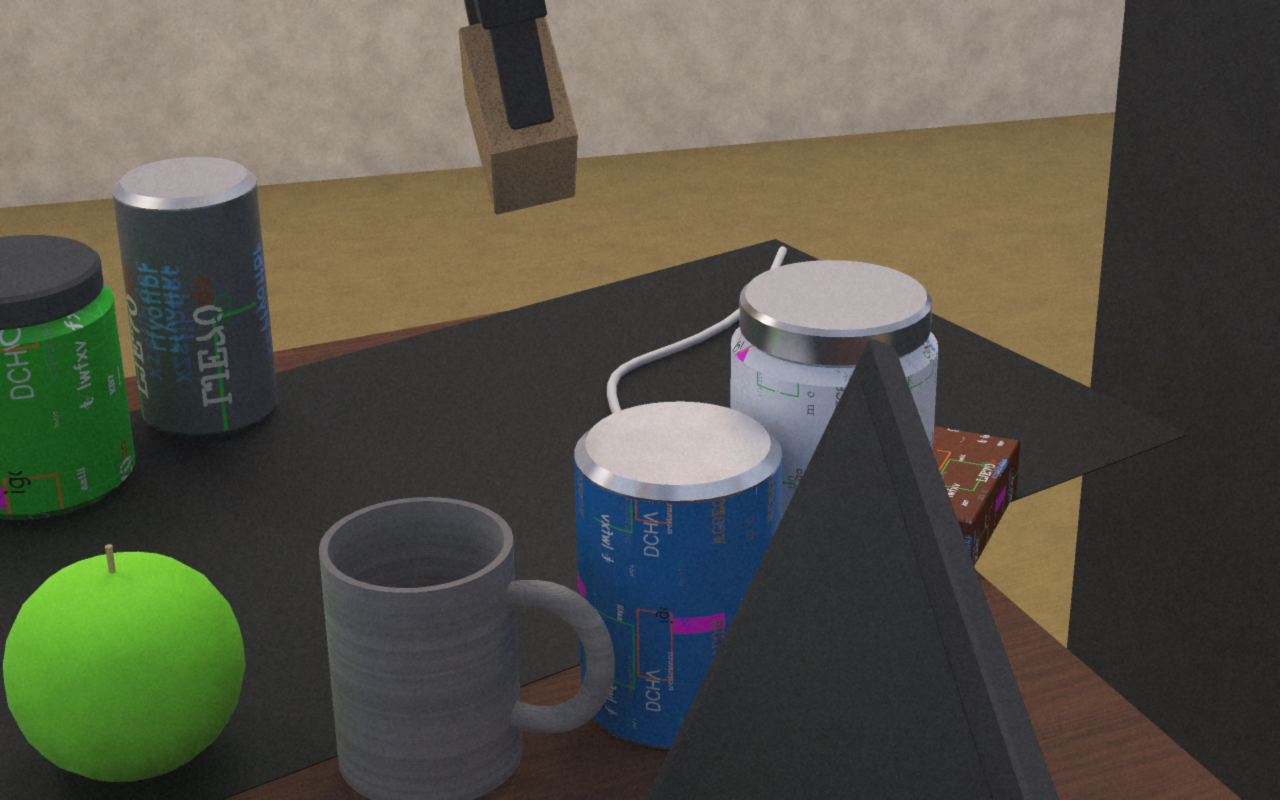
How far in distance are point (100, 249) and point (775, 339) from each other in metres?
2.883

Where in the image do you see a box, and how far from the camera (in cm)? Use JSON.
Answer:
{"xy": [522, 152], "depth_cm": 75.9}

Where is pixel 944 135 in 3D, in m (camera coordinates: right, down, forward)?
(0.586, -0.509, 3.934)

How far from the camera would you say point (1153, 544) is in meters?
1.291

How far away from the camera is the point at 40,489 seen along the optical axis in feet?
2.944

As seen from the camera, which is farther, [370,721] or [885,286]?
[885,286]

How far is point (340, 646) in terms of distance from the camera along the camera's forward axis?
2.298 feet

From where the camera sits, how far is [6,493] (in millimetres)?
896

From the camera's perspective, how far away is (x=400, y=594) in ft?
2.223

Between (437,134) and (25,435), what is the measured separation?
9.580 ft

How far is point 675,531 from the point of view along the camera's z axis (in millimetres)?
700

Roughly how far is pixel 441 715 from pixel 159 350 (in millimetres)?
330

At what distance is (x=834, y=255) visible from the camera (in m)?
3.375

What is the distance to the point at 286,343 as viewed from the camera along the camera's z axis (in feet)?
10.099

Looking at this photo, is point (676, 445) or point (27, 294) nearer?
point (676, 445)

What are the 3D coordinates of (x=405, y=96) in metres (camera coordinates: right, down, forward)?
(-0.426, -0.552, 3.716)

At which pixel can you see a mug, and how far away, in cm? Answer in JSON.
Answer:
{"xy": [439, 650], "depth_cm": 68.9}

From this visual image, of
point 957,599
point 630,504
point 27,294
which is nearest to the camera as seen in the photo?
point 957,599

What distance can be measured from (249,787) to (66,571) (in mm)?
100
